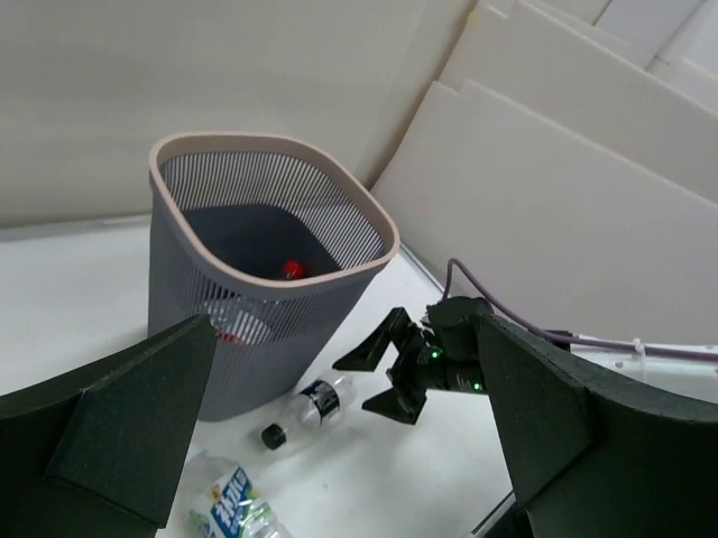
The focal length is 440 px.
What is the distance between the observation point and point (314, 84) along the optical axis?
841 mm

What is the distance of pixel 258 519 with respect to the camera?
0.461 m

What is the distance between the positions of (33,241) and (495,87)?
0.899 m

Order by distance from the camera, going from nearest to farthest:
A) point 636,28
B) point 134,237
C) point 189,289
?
point 189,289 < point 134,237 < point 636,28

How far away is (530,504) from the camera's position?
10.6 centimetres

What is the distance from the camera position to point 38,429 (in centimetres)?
7.1

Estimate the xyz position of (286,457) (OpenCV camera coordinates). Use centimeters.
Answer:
(-10.2, 24.5, 58.7)

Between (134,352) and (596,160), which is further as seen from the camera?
(596,160)

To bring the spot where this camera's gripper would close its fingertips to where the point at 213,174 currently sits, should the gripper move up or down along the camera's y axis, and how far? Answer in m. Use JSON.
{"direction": "up", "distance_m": 0.141}

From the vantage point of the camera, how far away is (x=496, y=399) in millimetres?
131

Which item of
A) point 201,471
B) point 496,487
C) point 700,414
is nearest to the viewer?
point 700,414

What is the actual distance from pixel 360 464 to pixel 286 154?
0.445 meters

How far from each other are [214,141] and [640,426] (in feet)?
1.743

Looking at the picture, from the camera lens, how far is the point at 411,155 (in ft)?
3.554

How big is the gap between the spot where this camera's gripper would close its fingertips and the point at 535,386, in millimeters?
68

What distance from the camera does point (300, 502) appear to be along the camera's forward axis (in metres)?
0.554

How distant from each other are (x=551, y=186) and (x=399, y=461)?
1.958 ft

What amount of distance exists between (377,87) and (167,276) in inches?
26.49

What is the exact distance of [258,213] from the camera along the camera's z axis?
0.629 metres

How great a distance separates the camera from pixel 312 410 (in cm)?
59.2

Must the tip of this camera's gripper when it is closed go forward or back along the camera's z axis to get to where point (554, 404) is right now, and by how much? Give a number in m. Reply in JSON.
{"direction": "back", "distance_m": 0.059}

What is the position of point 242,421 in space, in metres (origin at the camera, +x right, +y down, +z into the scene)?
(-0.163, 0.201, 0.599)

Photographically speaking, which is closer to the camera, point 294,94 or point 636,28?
point 294,94

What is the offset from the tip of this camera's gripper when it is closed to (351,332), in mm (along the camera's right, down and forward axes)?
(-13, 87, 649)

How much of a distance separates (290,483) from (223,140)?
0.439 m

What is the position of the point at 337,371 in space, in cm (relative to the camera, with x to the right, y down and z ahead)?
(-3.8, 14.5, 66.0)

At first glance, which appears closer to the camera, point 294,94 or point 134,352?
point 134,352
